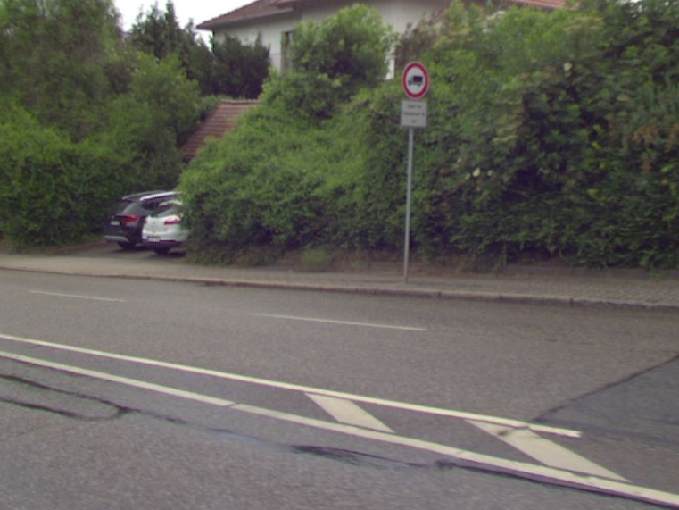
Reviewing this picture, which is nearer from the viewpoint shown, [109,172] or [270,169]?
[270,169]

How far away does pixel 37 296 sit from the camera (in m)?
16.7

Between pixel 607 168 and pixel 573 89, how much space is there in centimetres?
139

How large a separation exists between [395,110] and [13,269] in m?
13.9

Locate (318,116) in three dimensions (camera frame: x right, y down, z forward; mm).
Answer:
(-500, -3284, 21463)

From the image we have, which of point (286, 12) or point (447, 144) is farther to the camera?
point (286, 12)

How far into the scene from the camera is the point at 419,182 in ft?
52.7

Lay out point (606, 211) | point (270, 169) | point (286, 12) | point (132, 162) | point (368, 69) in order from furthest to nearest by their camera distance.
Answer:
point (286, 12) > point (132, 162) > point (368, 69) > point (270, 169) > point (606, 211)

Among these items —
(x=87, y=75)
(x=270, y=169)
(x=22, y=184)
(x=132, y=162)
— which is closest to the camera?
(x=270, y=169)

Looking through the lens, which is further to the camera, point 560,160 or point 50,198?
point 50,198

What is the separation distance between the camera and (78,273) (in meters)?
22.6

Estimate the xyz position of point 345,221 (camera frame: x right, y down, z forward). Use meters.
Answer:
(0.11, -0.65, 17.52)

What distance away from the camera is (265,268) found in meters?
19.1

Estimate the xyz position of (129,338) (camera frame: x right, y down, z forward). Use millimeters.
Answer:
(-2453, 943, 10494)

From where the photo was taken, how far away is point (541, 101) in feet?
45.2

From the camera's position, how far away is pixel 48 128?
101 feet

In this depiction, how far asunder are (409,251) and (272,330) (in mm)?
4434

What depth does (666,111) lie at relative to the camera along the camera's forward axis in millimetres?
13251

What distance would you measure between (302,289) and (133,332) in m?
5.41

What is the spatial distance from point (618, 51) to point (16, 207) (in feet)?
64.0

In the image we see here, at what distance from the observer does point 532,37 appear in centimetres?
1652

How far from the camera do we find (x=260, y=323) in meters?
11.4

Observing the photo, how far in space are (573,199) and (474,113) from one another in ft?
9.09
